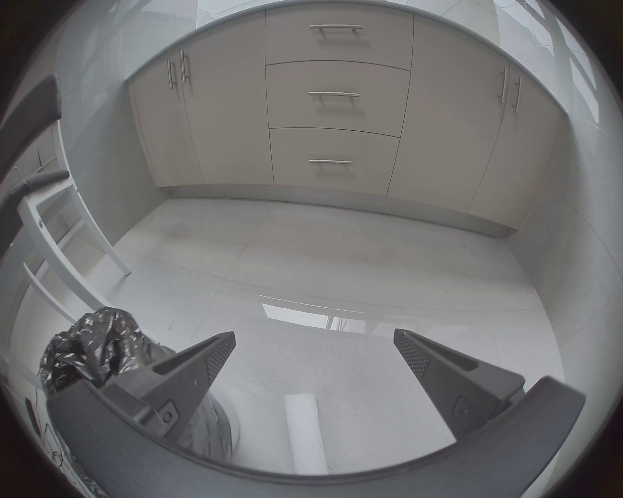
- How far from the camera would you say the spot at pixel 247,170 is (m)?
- Close to 0.625 m.
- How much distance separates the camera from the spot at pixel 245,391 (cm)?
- Its depth is about 24.9 cm.
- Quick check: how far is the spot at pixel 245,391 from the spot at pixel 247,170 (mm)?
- Approximately 720 mm.
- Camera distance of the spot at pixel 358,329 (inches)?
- The depth is 13.9 in.
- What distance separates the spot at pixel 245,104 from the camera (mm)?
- 445 mm.
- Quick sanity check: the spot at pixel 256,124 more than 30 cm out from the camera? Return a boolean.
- True
